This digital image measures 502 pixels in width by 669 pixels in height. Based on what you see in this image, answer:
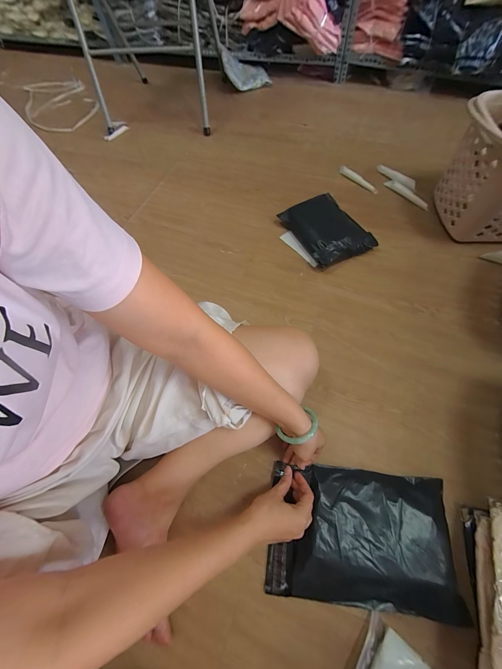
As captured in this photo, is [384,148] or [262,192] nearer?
[262,192]

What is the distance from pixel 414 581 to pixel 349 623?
121 millimetres

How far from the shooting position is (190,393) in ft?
1.30

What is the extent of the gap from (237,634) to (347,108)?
1586 millimetres

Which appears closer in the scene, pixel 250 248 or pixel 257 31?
pixel 250 248

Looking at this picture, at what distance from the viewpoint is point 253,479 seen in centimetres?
47.5

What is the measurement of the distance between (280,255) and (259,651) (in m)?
0.78

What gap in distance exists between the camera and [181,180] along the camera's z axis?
0.91 meters

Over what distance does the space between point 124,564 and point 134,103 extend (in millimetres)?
1798

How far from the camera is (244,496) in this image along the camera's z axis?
0.47 m

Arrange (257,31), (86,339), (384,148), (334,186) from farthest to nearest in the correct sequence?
(257,31) → (384,148) → (334,186) → (86,339)

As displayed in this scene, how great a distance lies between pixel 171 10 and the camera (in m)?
1.13

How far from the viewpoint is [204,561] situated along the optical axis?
29.9cm

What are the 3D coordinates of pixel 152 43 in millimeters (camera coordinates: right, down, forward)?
(-500, -1478, 1271)

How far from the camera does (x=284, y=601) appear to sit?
400 mm

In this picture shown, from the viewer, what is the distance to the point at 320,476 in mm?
456

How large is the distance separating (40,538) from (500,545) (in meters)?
0.60

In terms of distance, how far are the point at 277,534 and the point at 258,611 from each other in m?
0.15

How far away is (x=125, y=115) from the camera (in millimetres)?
1227

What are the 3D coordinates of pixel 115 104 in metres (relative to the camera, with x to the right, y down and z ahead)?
(-0.687, -1.160, 1.266)

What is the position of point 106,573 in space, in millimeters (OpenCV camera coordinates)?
(-147, 244, 255)

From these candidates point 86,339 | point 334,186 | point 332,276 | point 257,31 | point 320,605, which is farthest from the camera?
point 257,31

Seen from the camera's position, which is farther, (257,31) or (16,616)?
(257,31)
